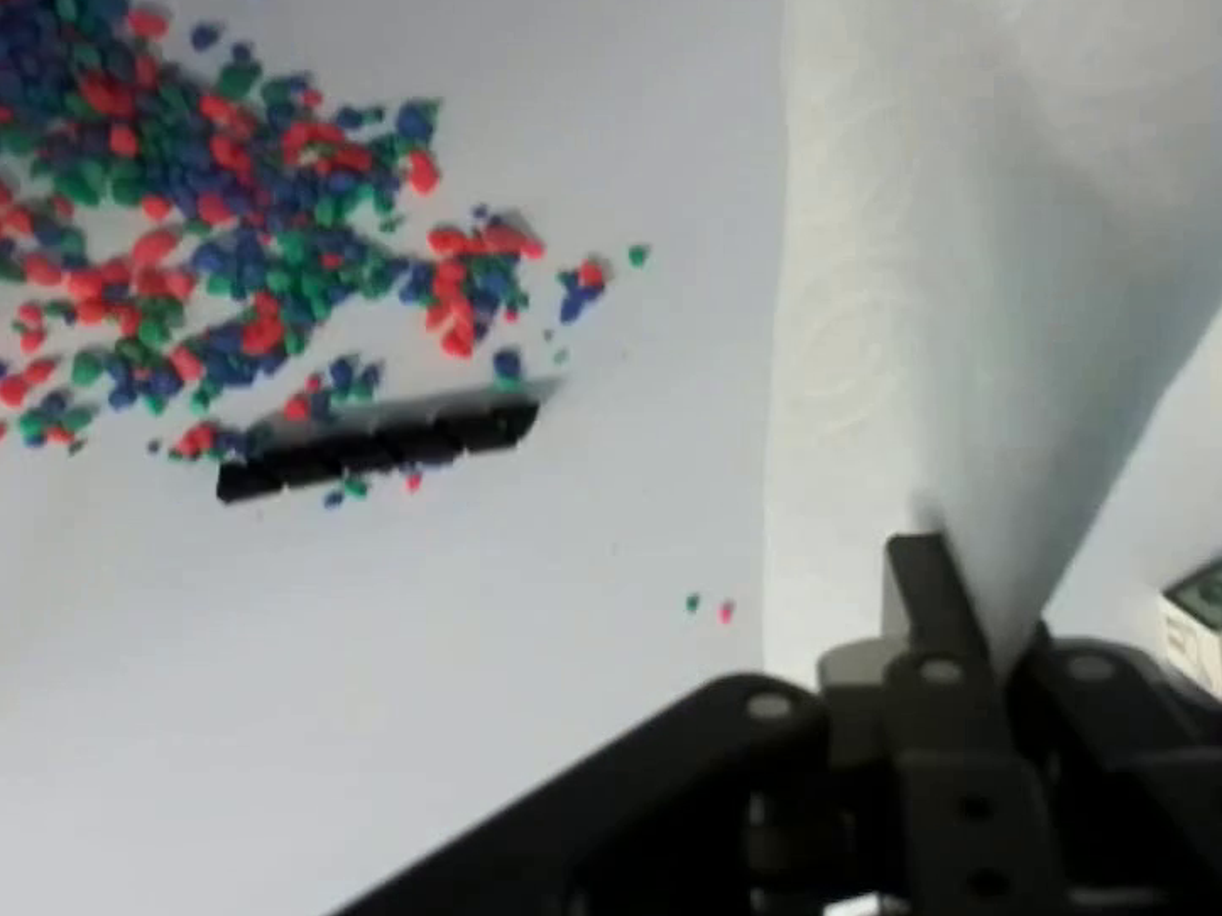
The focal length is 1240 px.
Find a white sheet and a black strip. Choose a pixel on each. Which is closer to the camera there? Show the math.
White sheet: at (962, 190), depth ≈ 15.3 cm
Black strip: at (377, 447), depth ≈ 30.7 cm
Compare the depths: 15.3 < 30.7
Answer: white sheet
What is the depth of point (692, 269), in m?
0.324
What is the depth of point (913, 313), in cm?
15.9
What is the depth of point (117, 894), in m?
0.331
